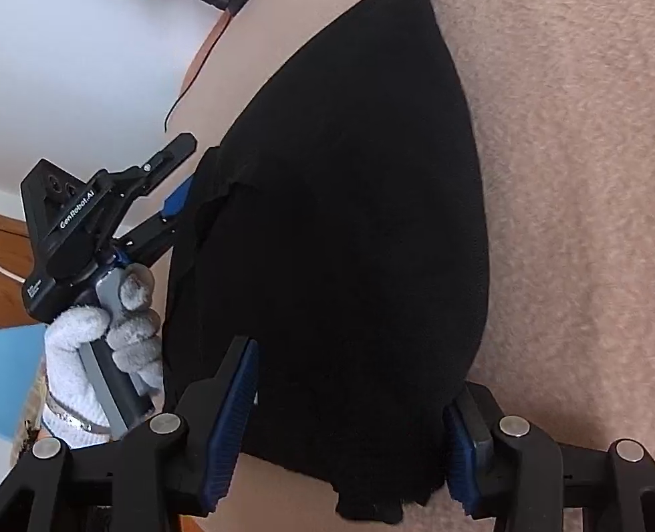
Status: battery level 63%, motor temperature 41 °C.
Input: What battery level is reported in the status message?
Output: The reported battery level is 63%.
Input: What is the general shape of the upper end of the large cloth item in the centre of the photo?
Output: Tapered, with curved sides
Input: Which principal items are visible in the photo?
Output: Black cloth item, hand-held gripper, gloved hand, gripper jaws
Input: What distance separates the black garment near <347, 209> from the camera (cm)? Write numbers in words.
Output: fourteen centimetres
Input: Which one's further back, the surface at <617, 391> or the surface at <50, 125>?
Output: the surface at <50, 125>
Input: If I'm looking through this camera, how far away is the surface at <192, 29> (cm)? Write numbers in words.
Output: fifty-seven centimetres
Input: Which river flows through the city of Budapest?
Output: The Danube
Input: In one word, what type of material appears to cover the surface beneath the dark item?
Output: Fabric
